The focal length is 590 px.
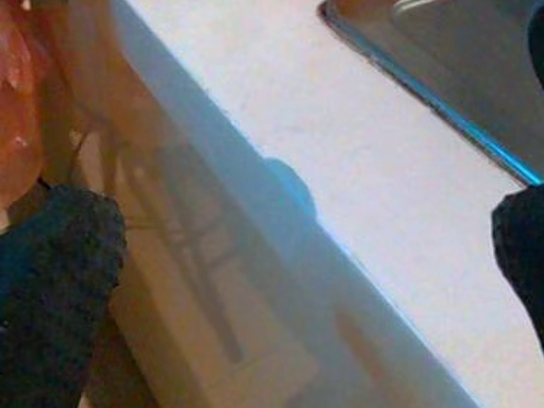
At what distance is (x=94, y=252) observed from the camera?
9.2cm

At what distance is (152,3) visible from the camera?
243 mm

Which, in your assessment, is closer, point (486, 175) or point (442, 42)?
point (486, 175)

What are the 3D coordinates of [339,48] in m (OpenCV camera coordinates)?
(0.026, -0.062, 0.226)

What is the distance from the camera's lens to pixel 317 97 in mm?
208

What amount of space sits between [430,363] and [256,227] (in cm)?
9.0

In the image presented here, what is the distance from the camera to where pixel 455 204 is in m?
0.18

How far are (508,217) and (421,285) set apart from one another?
0.217ft

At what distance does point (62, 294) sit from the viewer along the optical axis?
80 mm

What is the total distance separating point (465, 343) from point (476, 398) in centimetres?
1.4

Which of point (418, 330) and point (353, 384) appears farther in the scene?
point (353, 384)

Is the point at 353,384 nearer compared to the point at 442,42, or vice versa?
the point at 353,384

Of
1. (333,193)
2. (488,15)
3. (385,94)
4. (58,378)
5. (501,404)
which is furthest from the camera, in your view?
(488,15)

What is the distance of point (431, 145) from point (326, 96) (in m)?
0.04

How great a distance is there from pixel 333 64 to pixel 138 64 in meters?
0.09

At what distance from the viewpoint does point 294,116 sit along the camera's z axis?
0.20m

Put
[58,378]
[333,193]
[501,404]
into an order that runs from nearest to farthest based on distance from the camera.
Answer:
[58,378], [501,404], [333,193]

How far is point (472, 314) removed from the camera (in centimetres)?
15.4

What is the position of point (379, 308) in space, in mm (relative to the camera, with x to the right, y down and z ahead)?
(29, 28, 159)

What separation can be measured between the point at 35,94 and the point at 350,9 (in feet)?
1.02

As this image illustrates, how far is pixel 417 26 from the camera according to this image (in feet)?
0.77

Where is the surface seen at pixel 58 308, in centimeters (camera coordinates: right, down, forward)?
(-2.9, 1.4, 7.9)

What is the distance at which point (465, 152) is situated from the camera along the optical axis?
0.629 feet
